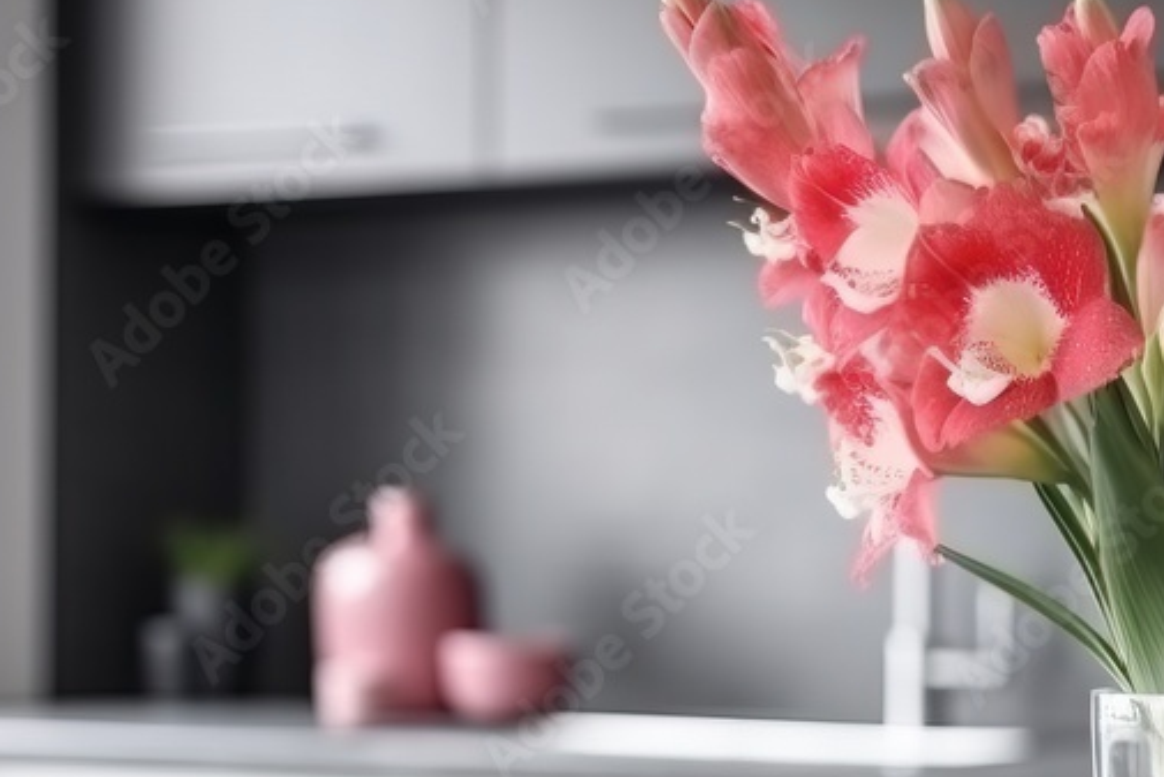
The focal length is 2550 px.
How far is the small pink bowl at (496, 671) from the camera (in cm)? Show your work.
Edges: (436, 666), (573, 666)
Physical span ~ 17.6 cm
Span in pixels = 573 - 436 = 137 px
Depth = focal length * physical span / span in pixels = 2550 * 17.6 / 137 = 327.6 cm
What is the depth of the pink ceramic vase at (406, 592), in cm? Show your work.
Edges: (393, 486), (393, 722)
Physical span ~ 31.1 cm
Span in pixels = 722 - 486 = 236 px
Depth = focal length * physical span / span in pixels = 2550 * 31.1 / 236 = 336.0 cm
